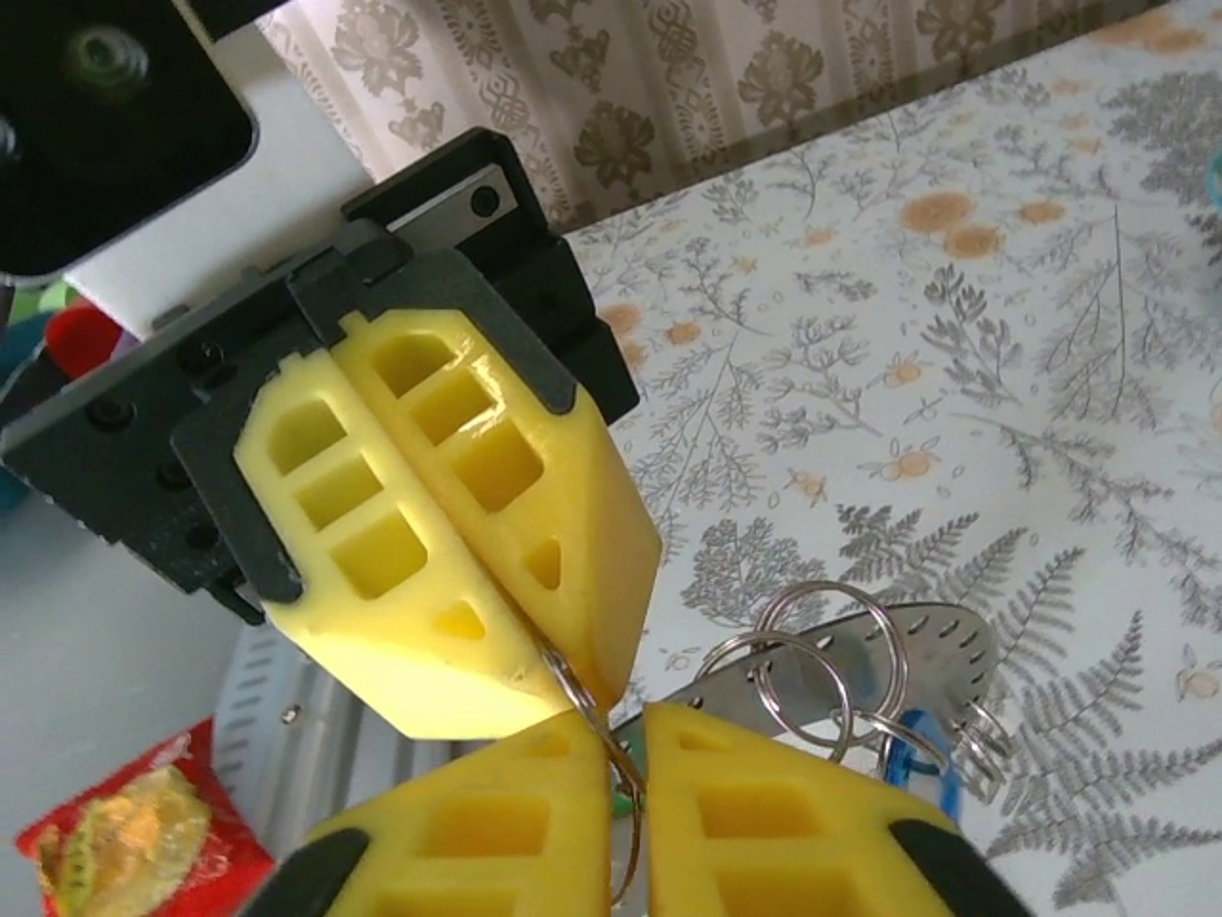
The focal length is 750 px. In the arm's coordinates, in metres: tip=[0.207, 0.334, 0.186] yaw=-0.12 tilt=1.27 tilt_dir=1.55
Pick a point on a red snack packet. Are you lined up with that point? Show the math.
Red snack packet: at (155, 841)
Where the gripper would land, going straight down: (626, 742)
Gap right in the image: about -0.240 m
Gap up in the image: about 0.066 m, ignoring height (the point only appears below the landing spot because of the viewpoint)
Image right, in the arm's axes = (cos(yaw), sin(yaw)) = (cos(-0.12), sin(-0.12)) = (0.993, -0.120)
Image up, in the arm's axes = (-sin(yaw), cos(yaw)) = (0.120, 0.993)
Move = gap right * image right + gap up * image up = -0.240 * (0.993, -0.120) + 0.066 * (0.120, 0.993) = (-0.230, 0.094) m
Goal = tip + move = (0.207, 0.334) + (-0.230, 0.094) = (-0.023, 0.428) m
Length of the move = sqrt((-0.230)^2 + 0.094^2) = 0.248 m
Lined up (within 0.02 m)? 0.248 >= 0.02, so no
